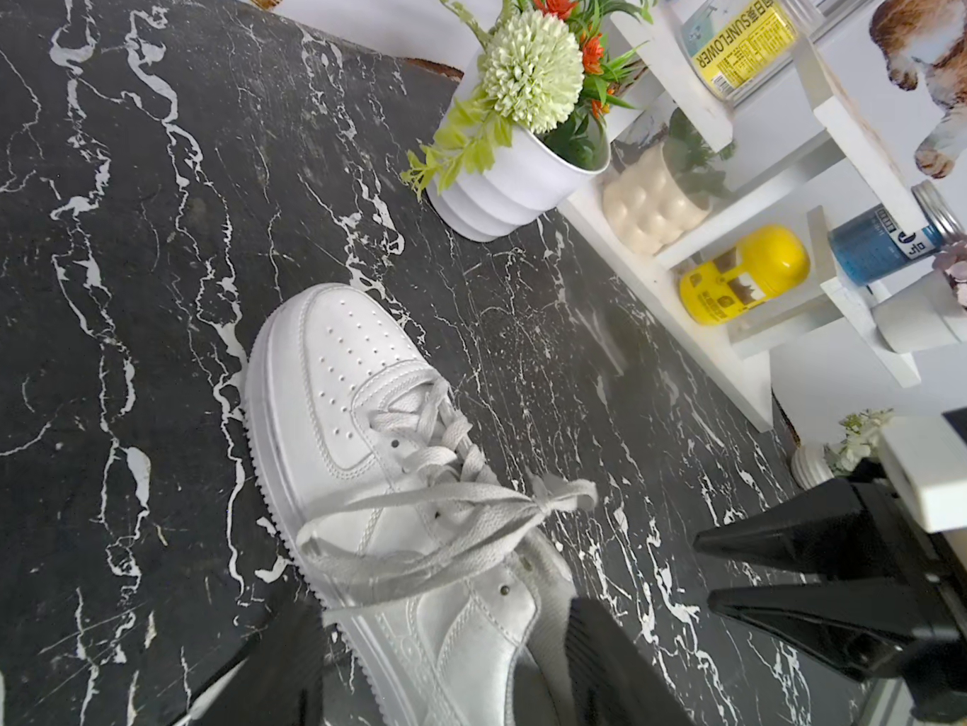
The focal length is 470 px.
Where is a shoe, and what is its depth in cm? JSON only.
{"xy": [424, 558], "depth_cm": 19.8}
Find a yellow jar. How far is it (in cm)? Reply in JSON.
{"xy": [759, 269], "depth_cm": 51.6}
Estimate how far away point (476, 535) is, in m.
0.194
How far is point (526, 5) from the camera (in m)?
0.321
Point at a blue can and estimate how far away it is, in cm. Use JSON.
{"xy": [872, 248], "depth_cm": 46.4}
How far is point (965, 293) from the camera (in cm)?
40.1
